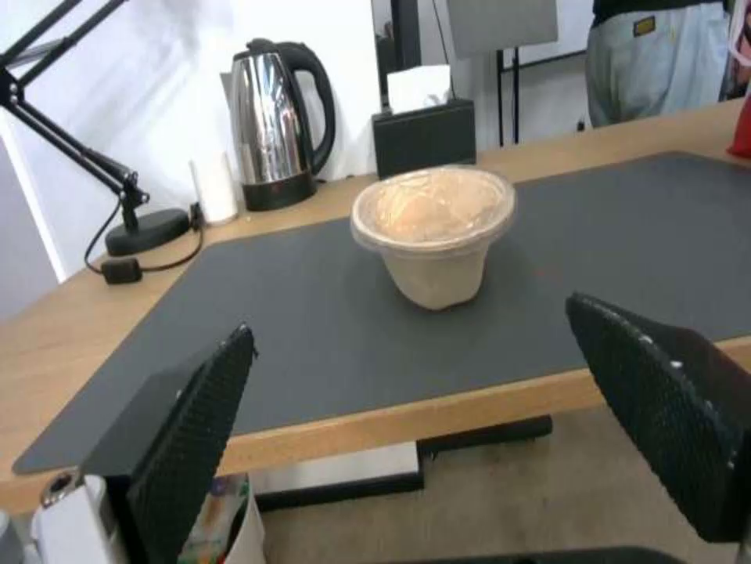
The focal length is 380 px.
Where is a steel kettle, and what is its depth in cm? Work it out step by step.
Position in the image: (280, 161)
Endpoints: (232, 127), (334, 116)
Size in pixels = sqrt((334 - 232)^2 + (127 - 116)^2) = 103 px
Physical size: about 19.5 cm
Distance from the camera = focal length * physical size / size in pixels = 380 * 19.5 / 103 = 71.9 cm
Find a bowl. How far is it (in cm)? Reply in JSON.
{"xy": [431, 220], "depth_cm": 41.5}
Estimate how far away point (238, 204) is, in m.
0.81
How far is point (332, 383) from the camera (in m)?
0.27
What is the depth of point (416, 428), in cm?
24.0
